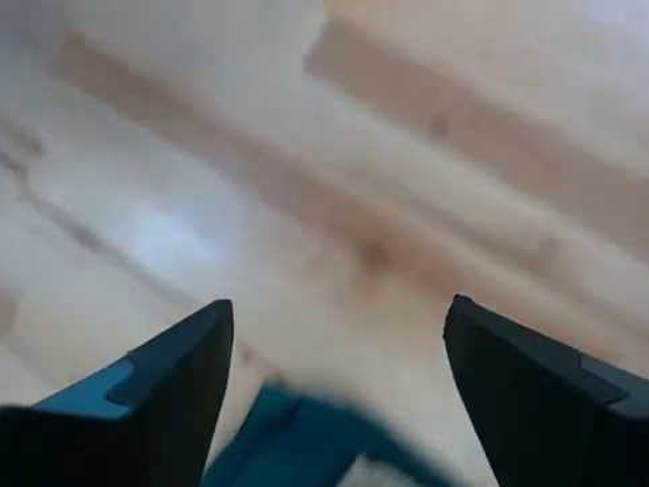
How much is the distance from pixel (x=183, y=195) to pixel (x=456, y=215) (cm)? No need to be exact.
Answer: 18 centimetres
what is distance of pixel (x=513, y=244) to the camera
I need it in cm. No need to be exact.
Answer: 28 centimetres
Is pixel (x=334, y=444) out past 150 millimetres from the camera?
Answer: yes
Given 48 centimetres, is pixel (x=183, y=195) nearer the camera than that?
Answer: yes
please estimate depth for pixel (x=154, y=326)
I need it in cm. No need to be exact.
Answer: 28 centimetres
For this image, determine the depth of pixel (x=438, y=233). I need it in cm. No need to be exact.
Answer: 28 centimetres
